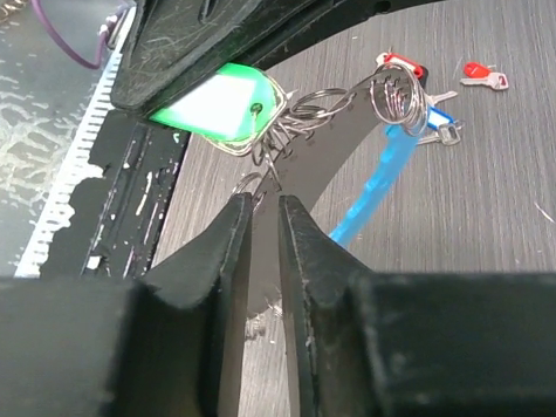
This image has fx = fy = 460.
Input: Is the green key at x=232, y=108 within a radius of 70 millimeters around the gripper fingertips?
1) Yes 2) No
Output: 1)
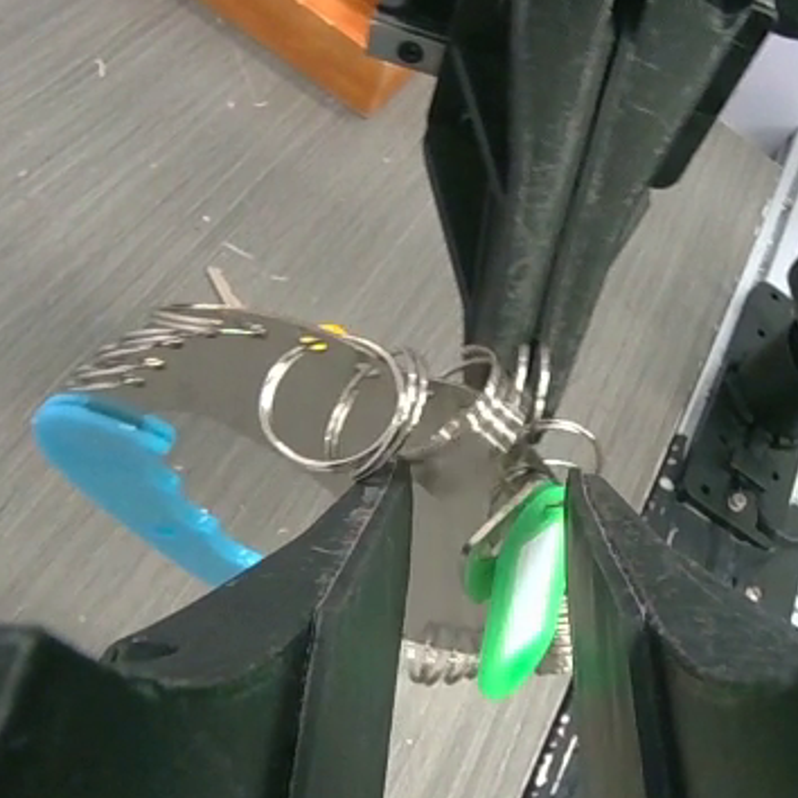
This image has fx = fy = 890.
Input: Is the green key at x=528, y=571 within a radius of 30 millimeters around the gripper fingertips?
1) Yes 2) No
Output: 1)
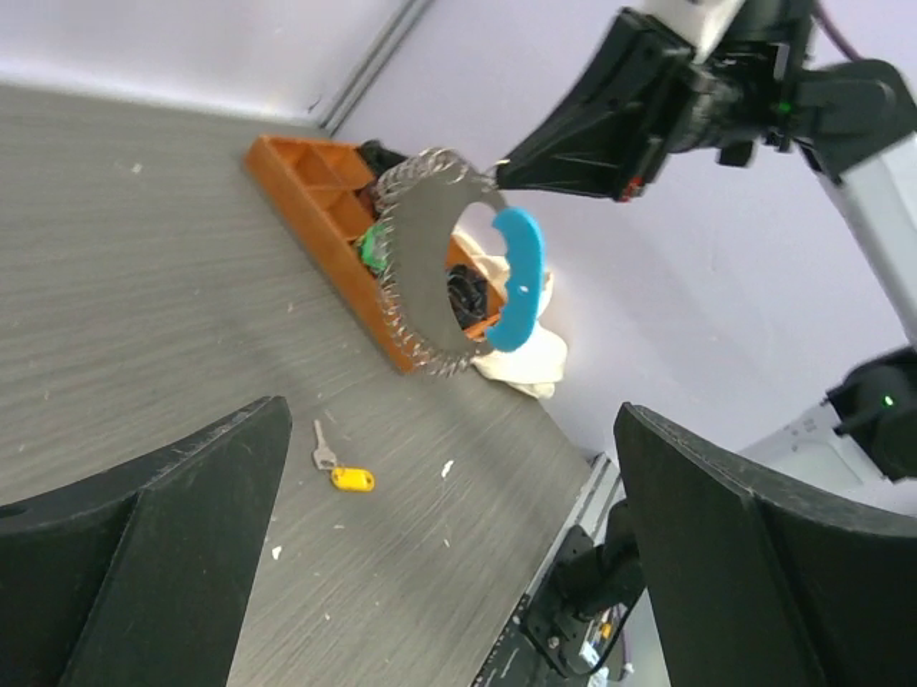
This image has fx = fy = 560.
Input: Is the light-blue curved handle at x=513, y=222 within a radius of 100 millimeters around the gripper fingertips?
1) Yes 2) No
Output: 2)
